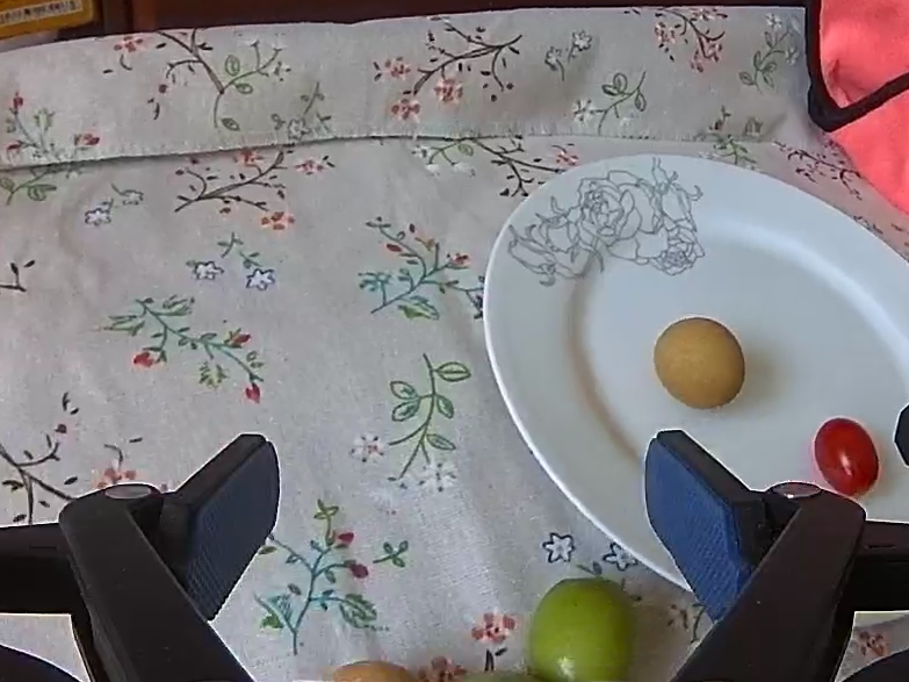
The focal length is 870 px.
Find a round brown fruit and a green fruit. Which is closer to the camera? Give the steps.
Round brown fruit: at (699, 358), depth ≈ 27.0 cm
Green fruit: at (579, 629), depth ≈ 19.3 cm
Comparison: 19.3 < 27.0
Closer: green fruit
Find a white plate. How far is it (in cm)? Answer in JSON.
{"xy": [693, 196], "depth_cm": 34.1}
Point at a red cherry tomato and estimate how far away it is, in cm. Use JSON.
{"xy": [849, 454], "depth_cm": 24.9}
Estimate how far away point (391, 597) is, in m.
0.214
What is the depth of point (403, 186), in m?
0.326
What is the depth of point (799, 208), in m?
0.348
